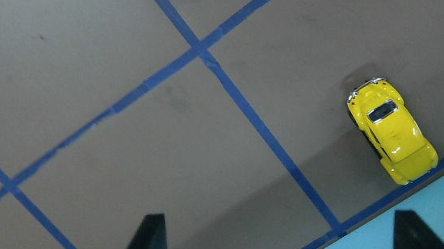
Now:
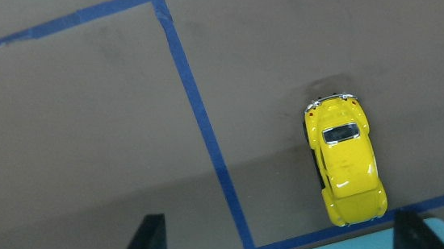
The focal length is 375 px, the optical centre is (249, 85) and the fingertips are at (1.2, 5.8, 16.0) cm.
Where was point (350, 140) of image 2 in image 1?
[392, 114]
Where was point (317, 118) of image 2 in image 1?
[359, 104]
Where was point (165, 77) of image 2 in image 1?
[227, 111]
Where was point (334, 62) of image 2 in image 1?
[358, 56]
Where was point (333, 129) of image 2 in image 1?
[374, 110]
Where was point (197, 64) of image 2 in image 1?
[249, 92]
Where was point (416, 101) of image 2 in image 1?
[433, 66]
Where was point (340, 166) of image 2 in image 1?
[390, 137]
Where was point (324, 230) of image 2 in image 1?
[393, 192]
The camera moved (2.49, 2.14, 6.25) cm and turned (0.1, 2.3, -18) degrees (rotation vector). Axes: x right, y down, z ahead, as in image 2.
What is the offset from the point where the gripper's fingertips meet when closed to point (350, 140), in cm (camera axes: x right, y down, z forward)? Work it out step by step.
In image 1: (392, 114)
Lens distortion: small
Without the rotation = (392, 114) rotated by (-0.1, -2.3, 18) degrees = (360, 154)
Shift in y = 154 - 140 = 14 px
Pixels from centre = 154 - 85 = 69 px
Depth = (focal length * move down - pixels from centre * move ahead) / shift = (375 * 2.14 - 69 * 6.25) / 14 = (802.5 - 431.25) / 14 = 371.25 / 14 = 26.5 cm
Right of the camera = (x - centre x) * depth / focal length = (350 - 249) * 26.5 / 375 = 7.1 cm
Down from the camera = (y - centre y) * depth / focal length = (140 - 85) * 26.5 / 375 = 3.9 cm
From the fingertips = (right, down, depth) - fingertips = (7.1, 3.9, 26.5) - (1.2, 5.8, 16.0) = (5.9, -1.9, 10.5) cm
Between the fingers? no
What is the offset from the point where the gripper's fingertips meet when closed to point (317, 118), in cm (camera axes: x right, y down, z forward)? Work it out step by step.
In image 1: (359, 104)
Lens distortion: small
Without the rotation = (359, 104) rotated by (-0.1, -2.3, 18) degrees = (332, 135)
Shift in y = 135 - 118 = 17 px
Pixels from centre = 135 - 85 = 50 px
Depth = (focal length * move down - pixels from centre * move ahead) / shift = (375 * 2.14 - 50 * 6.25) / 17 = (802.5 - 312.5) / 17 = 490 / 17 = 28.8 cm
Right of the camera = (x - centre x) * depth / focal length = (317 - 249) * 28.8 / 375 = 5.2 cm
Down from the camera = (y - centre y) * depth / focal length = (118 - 85) * 28.8 / 375 = 2.5 cm
From the fingertips = (right, down, depth) - fingertips = (5.2, 2.5, 28.8) - (1.2, 5.8, 16.0) = (4.0, -3.3, 12.8) cm
Between the fingers? no
